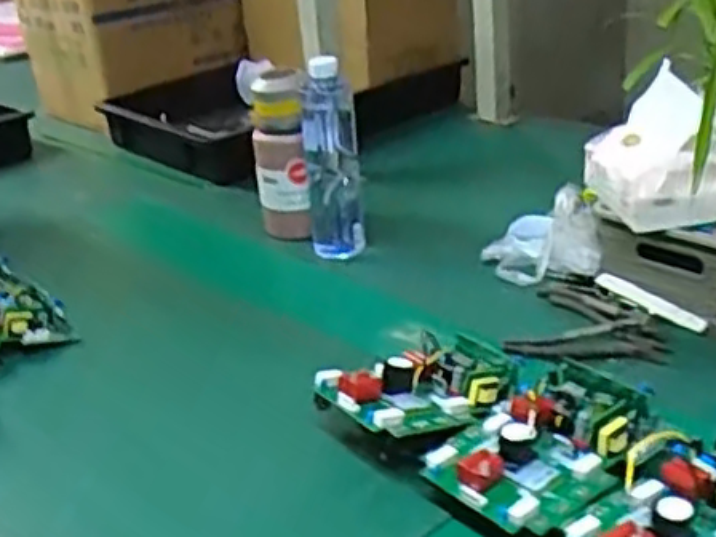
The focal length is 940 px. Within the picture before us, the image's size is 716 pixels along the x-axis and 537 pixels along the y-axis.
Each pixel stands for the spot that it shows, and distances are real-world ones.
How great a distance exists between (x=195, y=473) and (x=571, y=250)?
1.541 feet

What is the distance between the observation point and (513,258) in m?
1.066

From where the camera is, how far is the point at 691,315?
2.993 ft

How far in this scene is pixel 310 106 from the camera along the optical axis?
110.5 cm

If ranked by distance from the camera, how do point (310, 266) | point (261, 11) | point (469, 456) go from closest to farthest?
point (469, 456)
point (310, 266)
point (261, 11)

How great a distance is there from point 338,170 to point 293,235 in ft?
0.430

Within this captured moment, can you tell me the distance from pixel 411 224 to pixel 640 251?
1.048 feet

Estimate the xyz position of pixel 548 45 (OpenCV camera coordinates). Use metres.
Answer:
(0.323, -0.377, 1.604)

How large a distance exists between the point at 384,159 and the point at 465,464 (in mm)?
766

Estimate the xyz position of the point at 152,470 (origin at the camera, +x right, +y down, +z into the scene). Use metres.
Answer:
(-0.176, 0.174, 0.805)

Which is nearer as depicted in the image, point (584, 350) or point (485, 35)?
point (584, 350)

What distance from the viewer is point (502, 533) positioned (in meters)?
0.647

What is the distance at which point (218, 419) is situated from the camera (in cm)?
88.7

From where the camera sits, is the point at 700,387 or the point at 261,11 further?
the point at 261,11

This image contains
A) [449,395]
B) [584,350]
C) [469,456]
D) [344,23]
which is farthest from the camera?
[344,23]

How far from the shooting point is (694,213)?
89.5 centimetres

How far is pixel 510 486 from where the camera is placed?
67.0cm

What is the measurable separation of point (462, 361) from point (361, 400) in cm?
12.5

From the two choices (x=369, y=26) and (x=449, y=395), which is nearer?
(x=449, y=395)

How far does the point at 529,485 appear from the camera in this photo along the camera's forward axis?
2.197 feet

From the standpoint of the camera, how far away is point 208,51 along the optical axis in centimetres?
185.9

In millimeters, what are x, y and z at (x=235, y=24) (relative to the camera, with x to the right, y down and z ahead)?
(-243, -485, 1869)

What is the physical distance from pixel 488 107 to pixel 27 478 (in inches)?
41.39
